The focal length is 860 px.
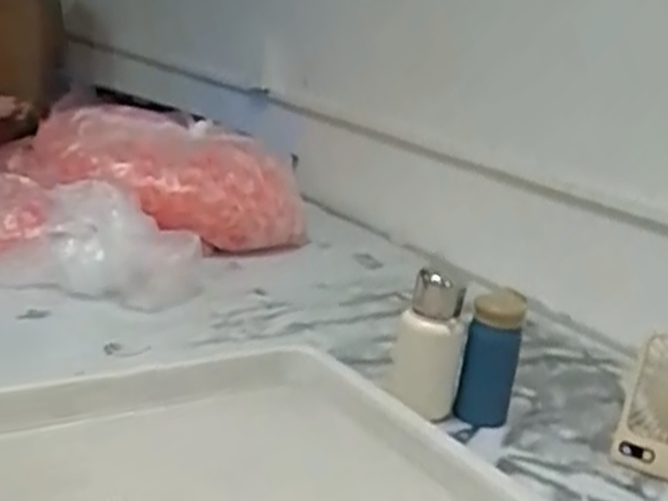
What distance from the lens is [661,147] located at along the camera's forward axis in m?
1.69

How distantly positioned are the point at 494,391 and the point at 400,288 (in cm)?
43.1

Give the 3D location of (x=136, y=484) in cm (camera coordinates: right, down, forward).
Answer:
(-20.3, 24.1, 87.9)

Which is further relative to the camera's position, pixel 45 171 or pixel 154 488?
pixel 45 171

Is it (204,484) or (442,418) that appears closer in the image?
(204,484)

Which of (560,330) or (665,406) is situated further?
(560,330)

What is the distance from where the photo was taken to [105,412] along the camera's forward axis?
91.9 centimetres

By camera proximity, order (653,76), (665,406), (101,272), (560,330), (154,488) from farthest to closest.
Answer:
(653,76)
(560,330)
(101,272)
(665,406)
(154,488)

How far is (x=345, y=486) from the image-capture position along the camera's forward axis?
37.78 inches

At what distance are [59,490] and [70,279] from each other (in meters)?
0.46

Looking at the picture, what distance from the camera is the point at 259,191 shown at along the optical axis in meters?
1.61

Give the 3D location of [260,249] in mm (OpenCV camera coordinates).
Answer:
(-140, -1, 1638)

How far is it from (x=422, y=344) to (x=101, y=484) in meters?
0.43

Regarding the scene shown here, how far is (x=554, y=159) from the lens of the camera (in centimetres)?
170.2

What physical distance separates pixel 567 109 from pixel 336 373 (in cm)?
86.1

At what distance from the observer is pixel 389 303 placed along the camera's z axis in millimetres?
1472

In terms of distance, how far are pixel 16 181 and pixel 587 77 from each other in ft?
3.36

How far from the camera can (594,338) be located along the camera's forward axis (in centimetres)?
146.3

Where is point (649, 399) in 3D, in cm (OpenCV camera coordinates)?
(38.4, 18.1, 105.5)

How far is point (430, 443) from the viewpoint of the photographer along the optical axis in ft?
3.13

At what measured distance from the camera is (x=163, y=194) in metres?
1.53

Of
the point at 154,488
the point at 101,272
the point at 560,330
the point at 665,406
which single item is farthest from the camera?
the point at 560,330

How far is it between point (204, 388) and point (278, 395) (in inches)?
3.40
